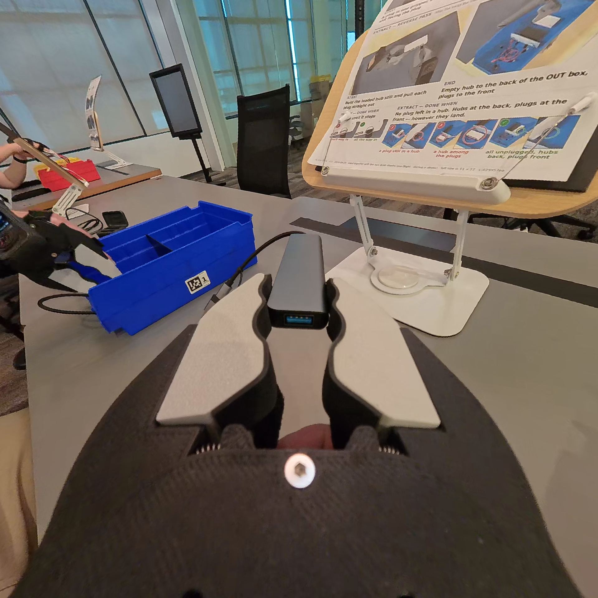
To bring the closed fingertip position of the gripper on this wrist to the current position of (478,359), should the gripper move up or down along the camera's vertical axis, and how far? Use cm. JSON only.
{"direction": "down", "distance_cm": 7.9}

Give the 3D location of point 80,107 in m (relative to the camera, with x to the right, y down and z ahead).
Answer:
(-3.107, -2.722, 3.568)

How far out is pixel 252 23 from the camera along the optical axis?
4.540 metres

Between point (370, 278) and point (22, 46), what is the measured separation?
209.99 inches

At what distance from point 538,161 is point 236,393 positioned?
0.299 metres

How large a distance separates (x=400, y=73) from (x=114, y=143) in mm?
5133

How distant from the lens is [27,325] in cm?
47.4

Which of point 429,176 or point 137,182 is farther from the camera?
point 137,182

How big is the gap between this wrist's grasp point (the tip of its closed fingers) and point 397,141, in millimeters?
263

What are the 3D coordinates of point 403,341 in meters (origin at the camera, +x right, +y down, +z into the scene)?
(0.036, 0.015, 0.086)

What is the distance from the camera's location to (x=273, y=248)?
0.579m

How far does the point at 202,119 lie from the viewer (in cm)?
442.1

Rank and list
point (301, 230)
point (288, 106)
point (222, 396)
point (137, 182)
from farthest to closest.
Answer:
point (137, 182), point (288, 106), point (301, 230), point (222, 396)

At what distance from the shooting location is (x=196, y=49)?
13.035ft

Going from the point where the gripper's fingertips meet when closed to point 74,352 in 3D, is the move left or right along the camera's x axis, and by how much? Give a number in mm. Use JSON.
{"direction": "left", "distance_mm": 355}

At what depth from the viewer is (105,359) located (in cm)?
37.3

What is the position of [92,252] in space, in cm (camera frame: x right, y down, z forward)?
(-32.4, -7.3, 39.4)

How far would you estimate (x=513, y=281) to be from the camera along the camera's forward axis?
377 mm

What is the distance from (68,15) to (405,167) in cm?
549.6

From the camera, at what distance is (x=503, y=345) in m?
0.296

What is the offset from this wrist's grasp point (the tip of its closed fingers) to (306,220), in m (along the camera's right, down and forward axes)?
(0.021, -0.202, 0.532)

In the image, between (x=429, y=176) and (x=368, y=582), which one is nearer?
(x=368, y=582)

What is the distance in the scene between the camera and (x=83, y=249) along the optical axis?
38.7 cm

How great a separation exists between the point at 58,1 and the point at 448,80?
17.983 feet

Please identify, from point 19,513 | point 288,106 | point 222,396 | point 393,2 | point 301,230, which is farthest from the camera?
point 288,106

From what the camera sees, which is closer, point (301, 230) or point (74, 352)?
point (74, 352)

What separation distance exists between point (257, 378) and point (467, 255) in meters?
0.495
